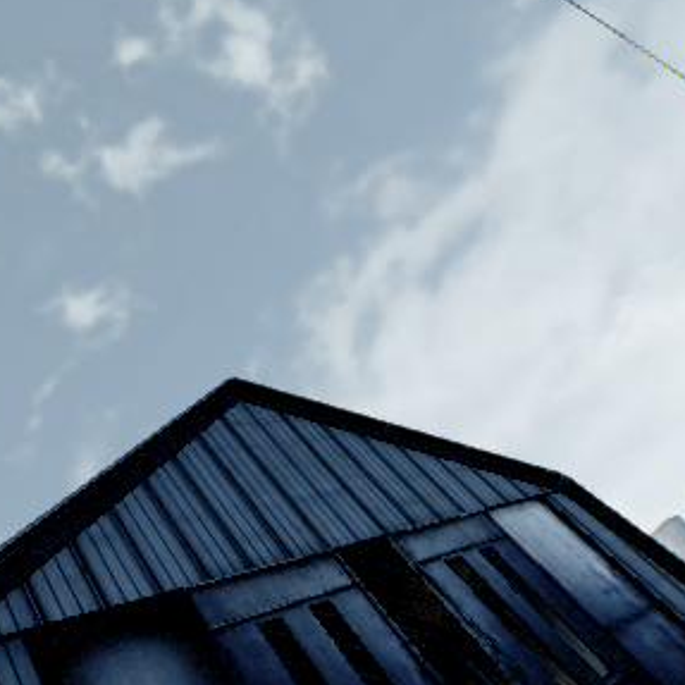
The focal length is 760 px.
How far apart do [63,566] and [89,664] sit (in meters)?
1.88

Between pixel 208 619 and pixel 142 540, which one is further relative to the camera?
pixel 142 540

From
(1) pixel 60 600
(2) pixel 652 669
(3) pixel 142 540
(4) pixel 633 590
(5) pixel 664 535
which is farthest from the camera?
(5) pixel 664 535

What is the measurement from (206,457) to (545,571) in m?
10.3

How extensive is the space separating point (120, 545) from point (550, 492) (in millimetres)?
16748

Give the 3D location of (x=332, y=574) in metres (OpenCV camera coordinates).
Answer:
(-0.34, 5.49, 18.05)

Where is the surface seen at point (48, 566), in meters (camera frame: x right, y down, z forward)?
(-5.67, 4.42, 14.15)

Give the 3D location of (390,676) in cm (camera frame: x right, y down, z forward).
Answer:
(86, 697, 1625)

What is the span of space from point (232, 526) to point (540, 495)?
1279 centimetres

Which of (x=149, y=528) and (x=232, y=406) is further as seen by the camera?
(x=232, y=406)

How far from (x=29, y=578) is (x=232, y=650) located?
408cm

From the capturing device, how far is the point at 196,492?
1823 cm

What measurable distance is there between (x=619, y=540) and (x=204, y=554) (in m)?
16.2

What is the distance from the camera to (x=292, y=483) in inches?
810

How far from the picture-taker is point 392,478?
2340cm

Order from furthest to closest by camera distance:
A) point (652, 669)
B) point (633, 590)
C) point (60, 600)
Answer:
point (633, 590), point (652, 669), point (60, 600)

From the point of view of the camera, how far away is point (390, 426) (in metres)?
25.4

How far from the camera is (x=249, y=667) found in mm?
14530

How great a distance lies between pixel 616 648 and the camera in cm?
2139

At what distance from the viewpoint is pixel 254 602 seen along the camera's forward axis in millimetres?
15984

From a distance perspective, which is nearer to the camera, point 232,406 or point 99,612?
point 99,612

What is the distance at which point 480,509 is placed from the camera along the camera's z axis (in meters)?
24.0

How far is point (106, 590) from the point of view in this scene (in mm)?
14409
